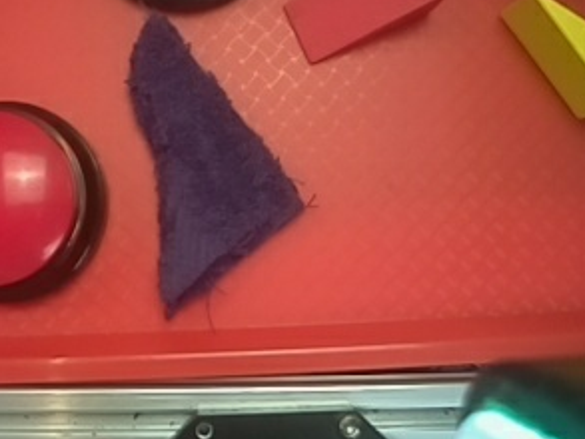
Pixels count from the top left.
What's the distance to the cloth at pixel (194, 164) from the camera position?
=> Approx. 27.8 cm.
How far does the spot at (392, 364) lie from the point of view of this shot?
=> Approx. 28.5 cm.
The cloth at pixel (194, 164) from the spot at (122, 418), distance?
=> Approx. 11.4 cm.
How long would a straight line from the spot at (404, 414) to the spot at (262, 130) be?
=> Approx. 13.7 cm.
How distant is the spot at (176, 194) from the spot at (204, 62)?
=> Approx. 6.1 cm.
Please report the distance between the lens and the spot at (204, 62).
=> Approx. 29.1 cm.
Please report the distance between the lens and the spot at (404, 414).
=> Approx. 28.7 cm.
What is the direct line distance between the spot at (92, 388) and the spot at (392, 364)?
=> Approx. 12.9 cm.
